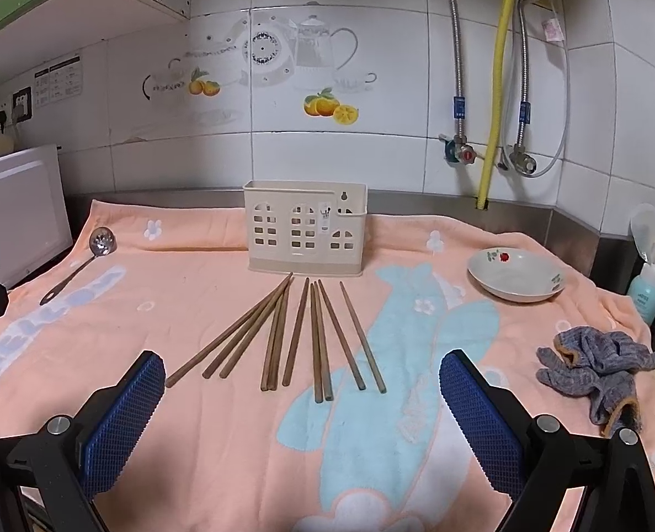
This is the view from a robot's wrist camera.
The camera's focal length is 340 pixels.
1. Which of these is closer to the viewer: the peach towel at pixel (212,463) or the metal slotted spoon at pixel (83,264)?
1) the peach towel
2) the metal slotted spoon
1
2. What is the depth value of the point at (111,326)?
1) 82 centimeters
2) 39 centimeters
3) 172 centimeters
2
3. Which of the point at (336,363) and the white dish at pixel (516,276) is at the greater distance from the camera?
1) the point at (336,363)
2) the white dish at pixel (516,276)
2
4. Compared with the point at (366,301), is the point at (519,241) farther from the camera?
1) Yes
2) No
1
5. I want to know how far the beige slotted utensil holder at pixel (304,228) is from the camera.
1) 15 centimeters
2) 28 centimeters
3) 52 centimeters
3
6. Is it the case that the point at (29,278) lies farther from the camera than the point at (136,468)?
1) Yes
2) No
1
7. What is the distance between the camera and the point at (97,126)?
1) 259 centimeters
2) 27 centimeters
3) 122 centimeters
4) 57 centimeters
4
